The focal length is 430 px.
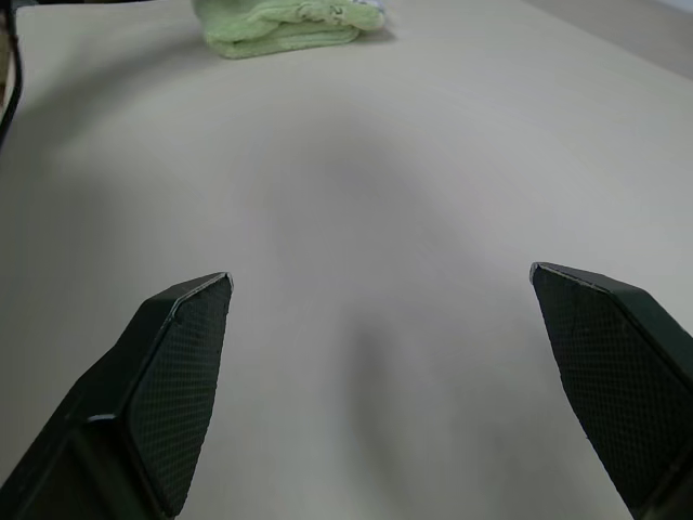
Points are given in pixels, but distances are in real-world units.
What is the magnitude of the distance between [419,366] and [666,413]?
0.113 meters

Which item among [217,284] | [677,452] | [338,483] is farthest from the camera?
[338,483]

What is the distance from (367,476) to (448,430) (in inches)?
1.27

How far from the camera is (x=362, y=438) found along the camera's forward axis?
5.98 inches

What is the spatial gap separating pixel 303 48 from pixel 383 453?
390 mm

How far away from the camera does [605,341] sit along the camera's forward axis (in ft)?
0.239

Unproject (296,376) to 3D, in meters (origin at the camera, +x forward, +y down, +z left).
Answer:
(0.169, 0.046, 0.018)

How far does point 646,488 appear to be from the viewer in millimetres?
63

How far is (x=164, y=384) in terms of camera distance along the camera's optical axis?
64 millimetres

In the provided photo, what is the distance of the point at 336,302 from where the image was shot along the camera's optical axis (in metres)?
0.194

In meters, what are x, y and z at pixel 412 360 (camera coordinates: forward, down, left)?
(0.172, 0.041, -0.028)

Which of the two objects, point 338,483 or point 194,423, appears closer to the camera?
point 194,423

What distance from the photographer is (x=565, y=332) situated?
3.40 inches

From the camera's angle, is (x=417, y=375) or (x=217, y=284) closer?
(x=217, y=284)

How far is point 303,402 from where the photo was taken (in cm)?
16.1

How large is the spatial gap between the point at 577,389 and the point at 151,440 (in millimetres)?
75

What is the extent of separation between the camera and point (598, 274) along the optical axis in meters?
0.085

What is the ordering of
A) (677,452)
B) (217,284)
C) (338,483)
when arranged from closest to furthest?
(677,452) < (217,284) < (338,483)

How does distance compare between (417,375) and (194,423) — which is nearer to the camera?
(194,423)

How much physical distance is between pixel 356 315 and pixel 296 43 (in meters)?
0.329

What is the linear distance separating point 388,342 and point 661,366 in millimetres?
123

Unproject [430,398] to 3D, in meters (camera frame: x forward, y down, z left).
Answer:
(0.160, 0.052, -0.033)

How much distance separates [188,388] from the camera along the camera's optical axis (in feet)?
0.240
